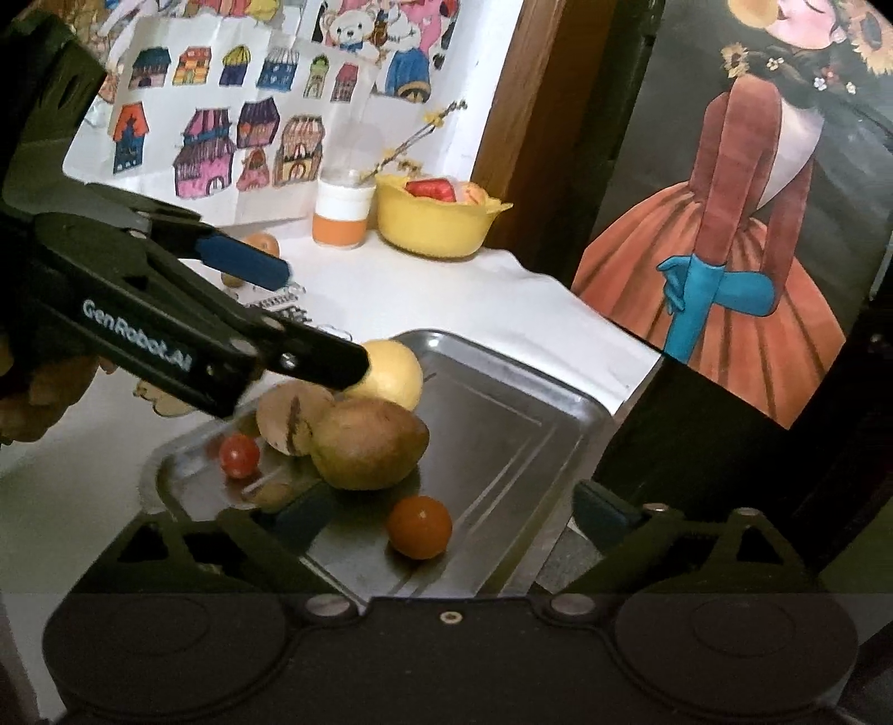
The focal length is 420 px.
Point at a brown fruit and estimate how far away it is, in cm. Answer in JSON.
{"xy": [367, 444], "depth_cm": 20.4}
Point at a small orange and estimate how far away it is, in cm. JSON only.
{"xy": [419, 525], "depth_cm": 19.0}
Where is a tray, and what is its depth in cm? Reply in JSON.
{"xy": [516, 436], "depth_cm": 30.3}
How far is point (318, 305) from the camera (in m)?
0.409
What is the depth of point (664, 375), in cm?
81.8
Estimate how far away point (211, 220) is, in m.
0.425
